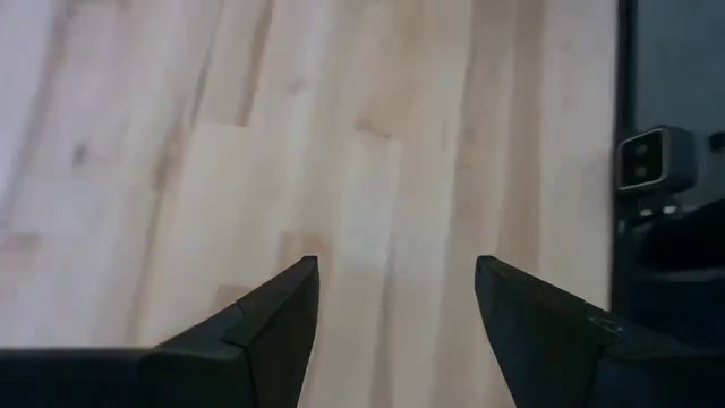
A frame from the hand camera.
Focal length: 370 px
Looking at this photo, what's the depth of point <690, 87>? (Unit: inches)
Estimated at 13.3 inches.
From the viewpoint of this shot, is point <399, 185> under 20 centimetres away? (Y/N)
N
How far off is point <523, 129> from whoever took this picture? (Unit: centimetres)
It's about 32.2 centimetres away.
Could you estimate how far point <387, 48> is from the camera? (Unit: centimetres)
Somewhere near 32.6 centimetres.
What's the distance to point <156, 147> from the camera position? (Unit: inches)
The depth is 11.7 inches.
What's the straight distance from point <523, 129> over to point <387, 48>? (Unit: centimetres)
About 14.0 centimetres, straight-line.
